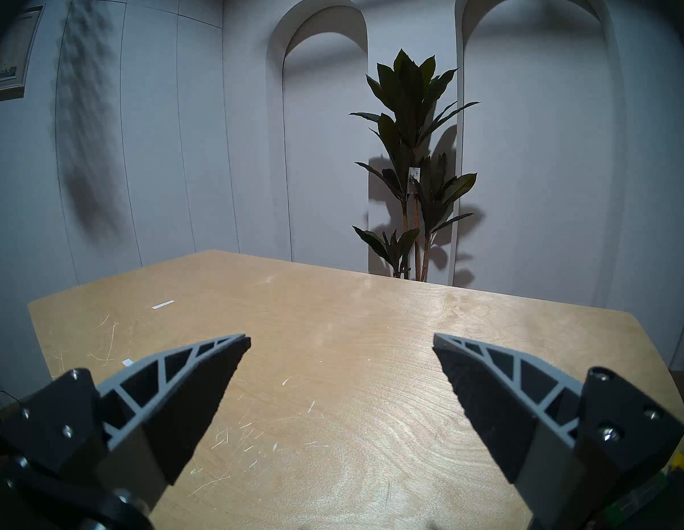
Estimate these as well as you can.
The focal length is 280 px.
the point at (454, 406) camera depth: 0.27 m
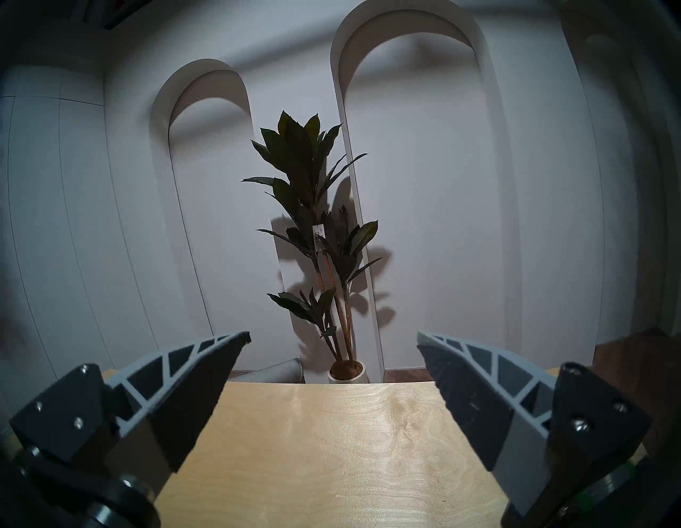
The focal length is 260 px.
the point at (240, 215) camera depth: 1.72 m
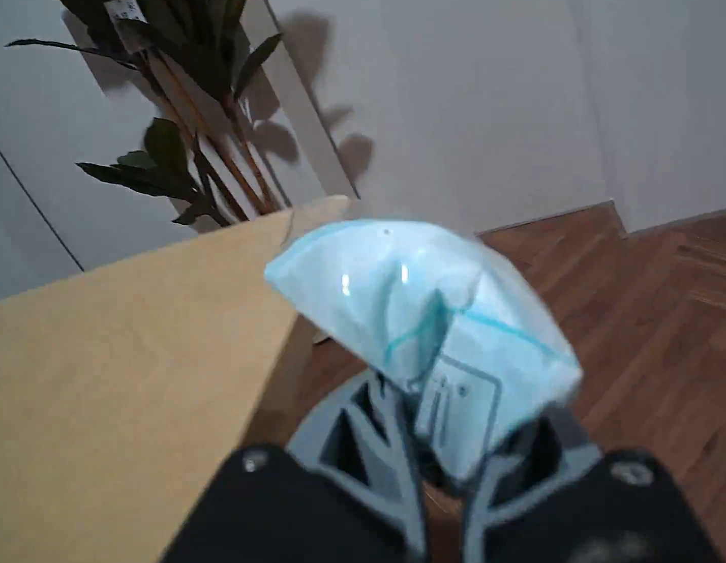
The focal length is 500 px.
the point at (137, 442) camera depth: 0.21 m
